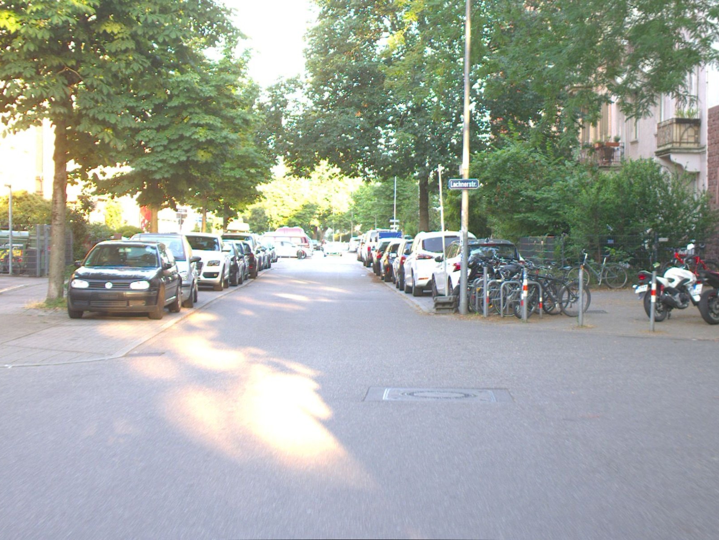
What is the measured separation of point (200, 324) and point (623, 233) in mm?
19544

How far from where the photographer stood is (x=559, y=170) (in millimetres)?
48611

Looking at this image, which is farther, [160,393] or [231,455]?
[160,393]

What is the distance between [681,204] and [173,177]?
1560 centimetres

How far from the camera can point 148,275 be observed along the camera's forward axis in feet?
91.6

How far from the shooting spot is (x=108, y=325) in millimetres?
25581

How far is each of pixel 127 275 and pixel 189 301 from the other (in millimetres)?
3095

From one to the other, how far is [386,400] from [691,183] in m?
31.7

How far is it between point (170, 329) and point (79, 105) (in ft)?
24.1

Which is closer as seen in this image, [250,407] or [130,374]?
[250,407]

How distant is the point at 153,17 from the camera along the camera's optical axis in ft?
101

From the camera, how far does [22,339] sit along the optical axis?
73.3 ft

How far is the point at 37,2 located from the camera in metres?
28.7

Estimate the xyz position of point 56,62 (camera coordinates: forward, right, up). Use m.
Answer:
(28.82, -5.68, 3.86)

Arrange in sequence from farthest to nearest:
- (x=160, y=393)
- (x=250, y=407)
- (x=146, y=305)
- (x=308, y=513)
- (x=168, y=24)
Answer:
(x=168, y=24) > (x=146, y=305) > (x=160, y=393) > (x=250, y=407) > (x=308, y=513)

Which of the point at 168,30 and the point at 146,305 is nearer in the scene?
the point at 146,305

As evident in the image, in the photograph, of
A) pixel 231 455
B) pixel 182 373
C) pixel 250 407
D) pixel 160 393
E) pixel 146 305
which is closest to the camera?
pixel 231 455

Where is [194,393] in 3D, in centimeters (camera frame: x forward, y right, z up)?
(1394, -149, -111)

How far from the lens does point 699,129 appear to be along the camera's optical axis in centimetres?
4935

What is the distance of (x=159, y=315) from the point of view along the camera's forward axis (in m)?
28.4

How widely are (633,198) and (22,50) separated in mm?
18129

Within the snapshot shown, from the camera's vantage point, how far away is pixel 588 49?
96.5ft

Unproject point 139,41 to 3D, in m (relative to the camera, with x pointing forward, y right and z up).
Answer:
(29.65, -4.25, 4.37)
